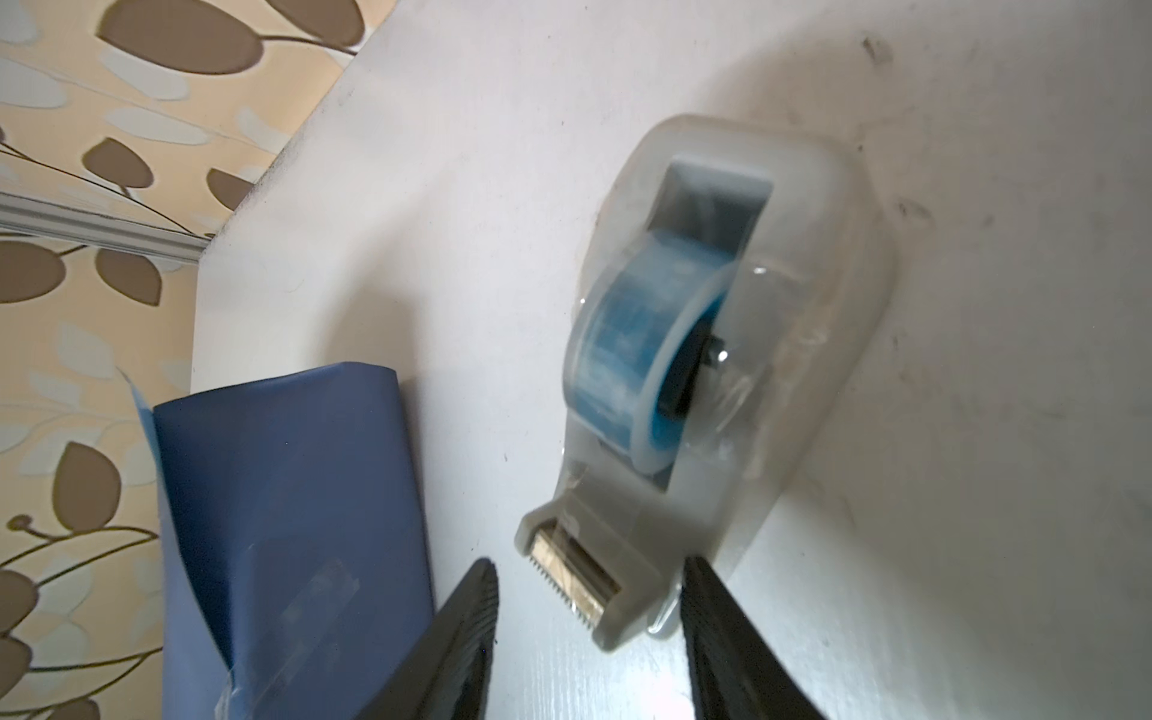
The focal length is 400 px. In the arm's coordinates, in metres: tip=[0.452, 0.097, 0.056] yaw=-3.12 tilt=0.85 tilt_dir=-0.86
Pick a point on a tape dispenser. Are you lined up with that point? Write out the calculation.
Tape dispenser: at (738, 273)
Spot straight below the gripper: (595, 574)
Gap right in the picture ~ 0.041 m
Gap up in the picture ~ 0.059 m
Picture right, in the arm's axes = (cos(yaw), sin(yaw)) = (cos(-3.12), sin(-3.12)) = (-1.000, -0.022)
Picture up, in the arm's axes = (-sin(yaw), cos(yaw)) = (0.022, -1.000)
Move = gap right * picture right + gap up * picture up = 0.041 * (-1.000, -0.022) + 0.059 * (0.022, -1.000) = (-0.040, -0.060) m
New position = tip + move = (0.452, 0.097) + (-0.040, -0.060) = (0.412, 0.037) m
Length of the move = sqrt((-0.040)**2 + (-0.060)**2) = 0.072 m
Lined up (within 0.02 m)? 0.072 >= 0.02, so no
